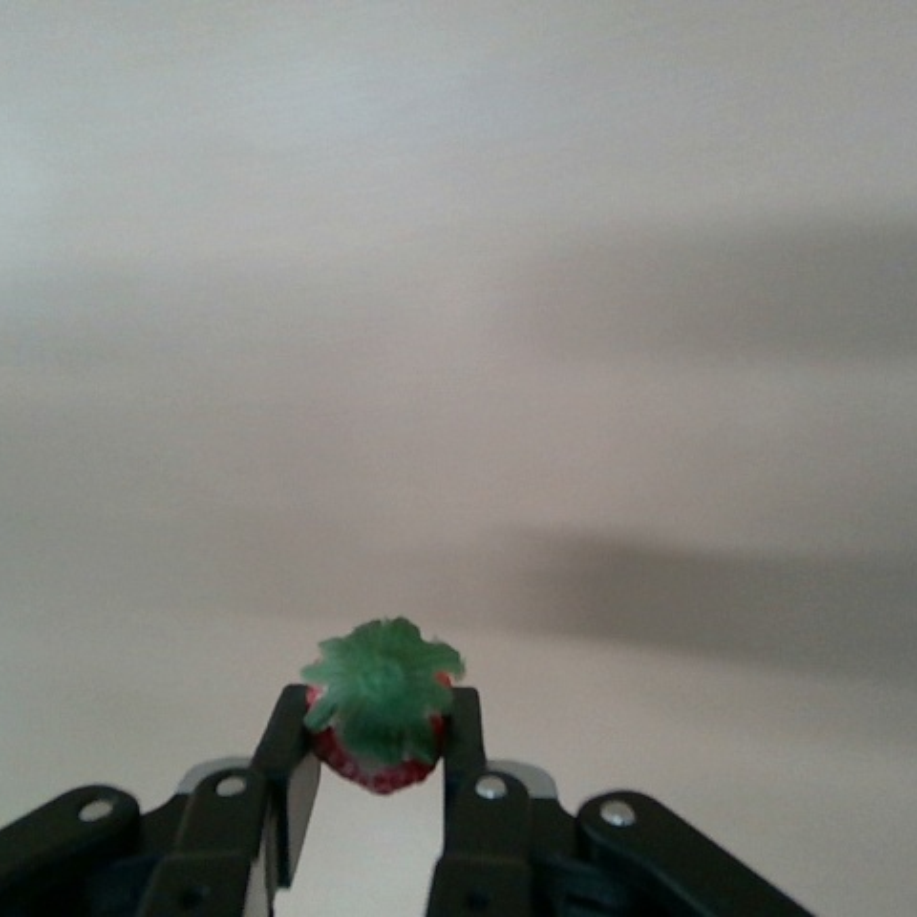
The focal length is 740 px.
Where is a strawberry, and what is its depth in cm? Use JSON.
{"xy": [379, 696], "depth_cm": 13.3}
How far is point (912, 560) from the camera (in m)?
0.19
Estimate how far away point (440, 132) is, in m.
0.19
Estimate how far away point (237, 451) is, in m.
0.24
